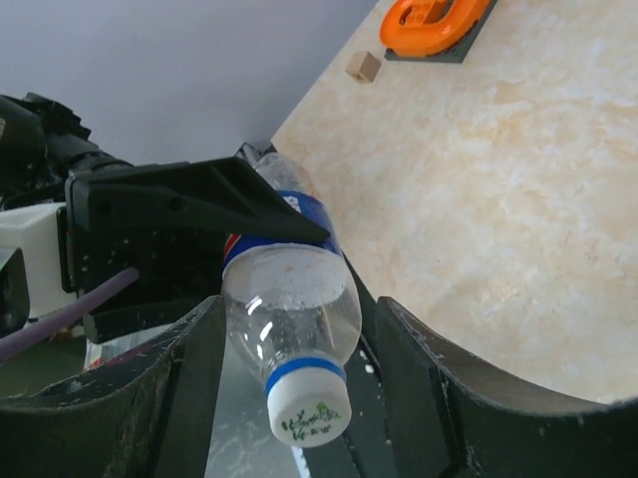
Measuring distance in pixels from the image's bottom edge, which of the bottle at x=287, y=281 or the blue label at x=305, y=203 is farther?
The blue label.

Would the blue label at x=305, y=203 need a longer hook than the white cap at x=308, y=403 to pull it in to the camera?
Yes.

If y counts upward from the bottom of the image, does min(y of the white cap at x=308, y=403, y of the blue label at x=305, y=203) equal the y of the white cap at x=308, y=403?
Yes.

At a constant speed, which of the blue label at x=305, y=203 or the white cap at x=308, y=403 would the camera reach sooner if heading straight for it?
The white cap.

